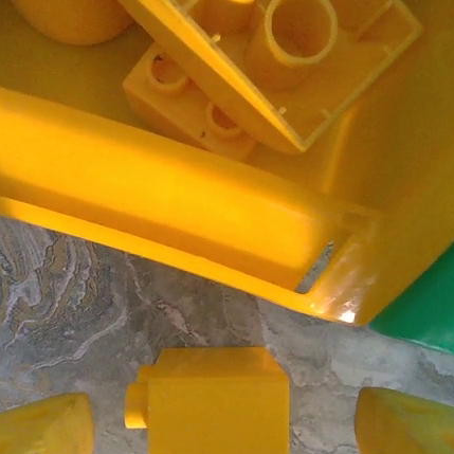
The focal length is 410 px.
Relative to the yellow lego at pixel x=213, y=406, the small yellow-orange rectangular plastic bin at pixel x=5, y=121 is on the left in the image.
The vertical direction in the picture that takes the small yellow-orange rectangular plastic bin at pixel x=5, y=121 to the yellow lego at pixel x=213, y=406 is down.
